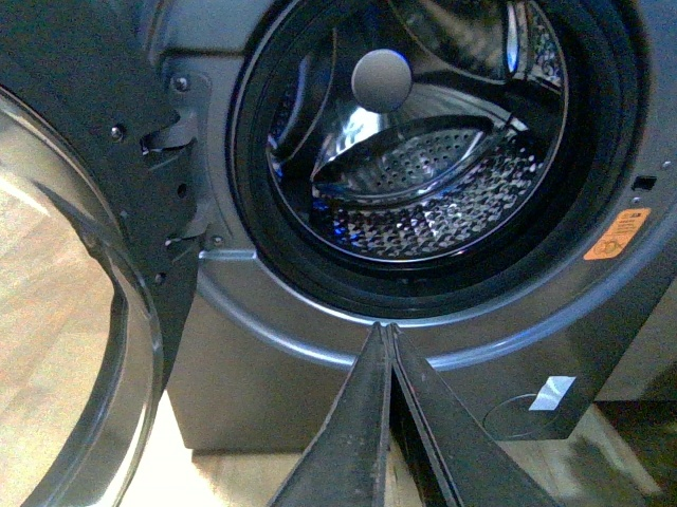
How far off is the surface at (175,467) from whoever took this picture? about 0.638 m
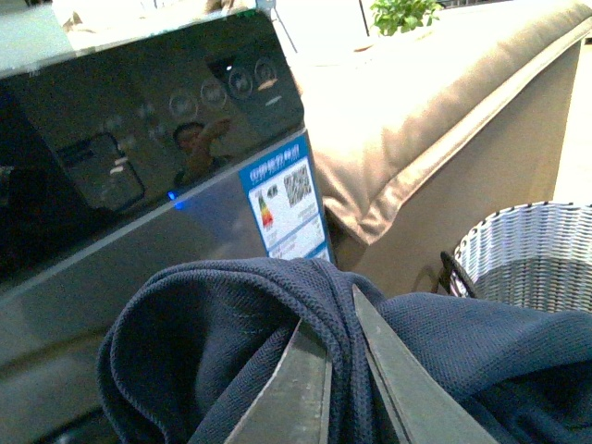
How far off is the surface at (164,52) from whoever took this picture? about 0.214 m
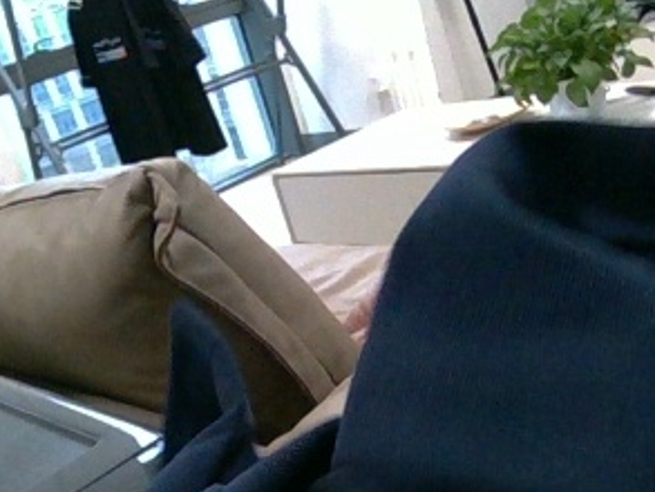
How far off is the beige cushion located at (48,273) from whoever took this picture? about 0.745 m
